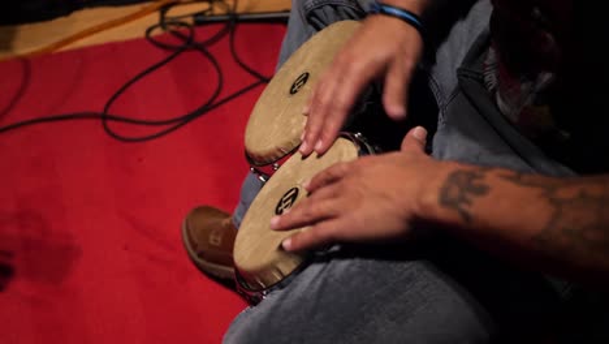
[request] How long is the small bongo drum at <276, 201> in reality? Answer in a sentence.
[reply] Physically, the small bongo drum at <276, 201> is about 18.3 centimetres in length.
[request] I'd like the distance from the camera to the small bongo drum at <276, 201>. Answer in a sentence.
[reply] The small bongo drum at <276, 201> has a depth from the camera of 81.2 centimetres.
